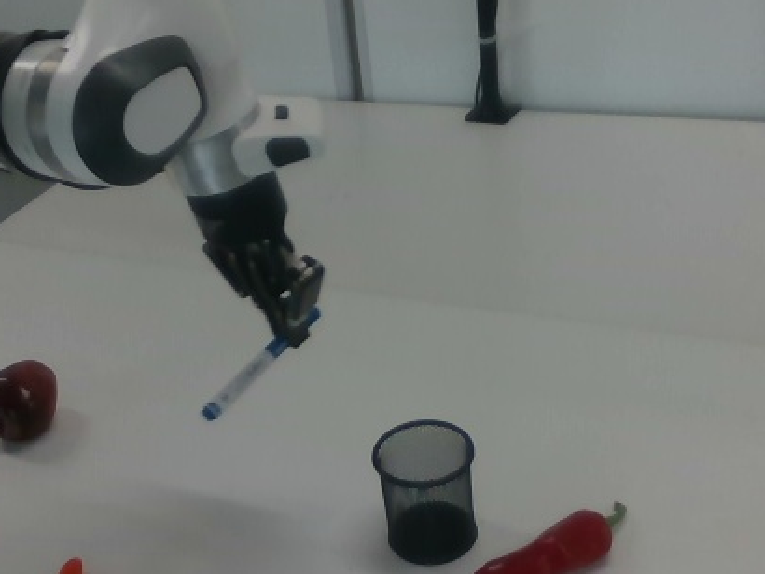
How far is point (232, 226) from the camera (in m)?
0.886
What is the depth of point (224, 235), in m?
0.893
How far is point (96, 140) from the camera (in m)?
0.738
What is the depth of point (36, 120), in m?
0.753
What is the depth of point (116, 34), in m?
0.750
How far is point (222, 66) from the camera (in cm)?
81.3
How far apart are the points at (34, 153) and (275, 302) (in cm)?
25.7
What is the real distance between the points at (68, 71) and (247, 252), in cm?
24.2
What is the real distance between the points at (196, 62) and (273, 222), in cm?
15.2
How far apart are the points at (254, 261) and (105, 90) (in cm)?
22.9
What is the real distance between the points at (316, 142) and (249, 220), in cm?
8.5
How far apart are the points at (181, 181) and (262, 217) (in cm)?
6.9
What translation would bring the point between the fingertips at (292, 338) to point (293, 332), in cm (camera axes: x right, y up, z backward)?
0.2, 0.5, 2.5
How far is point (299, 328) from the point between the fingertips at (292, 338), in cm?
3.0
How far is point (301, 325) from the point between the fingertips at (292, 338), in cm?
3.1
